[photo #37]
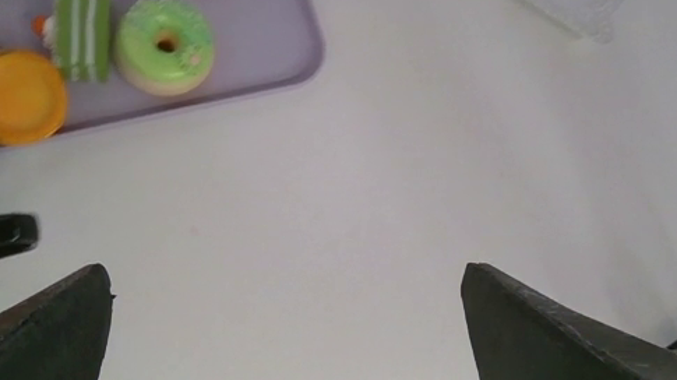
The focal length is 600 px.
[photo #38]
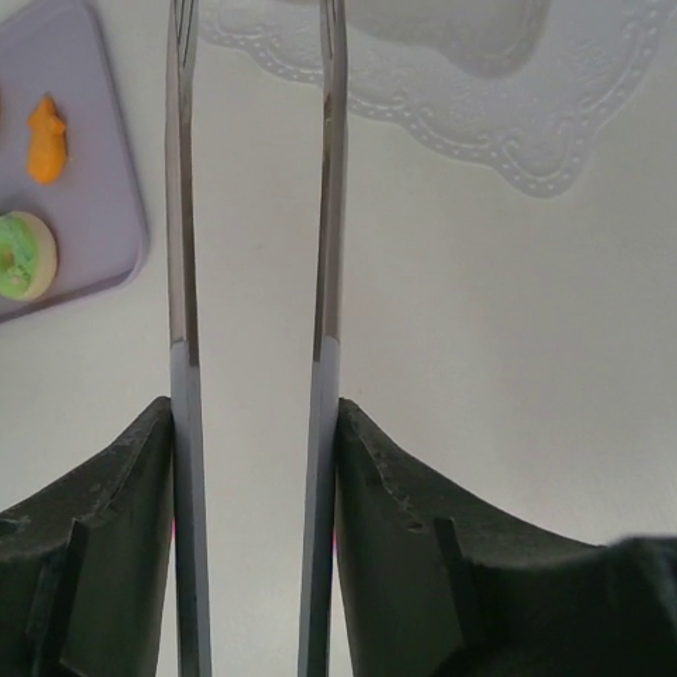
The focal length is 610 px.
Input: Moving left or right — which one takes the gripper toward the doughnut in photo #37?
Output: Left
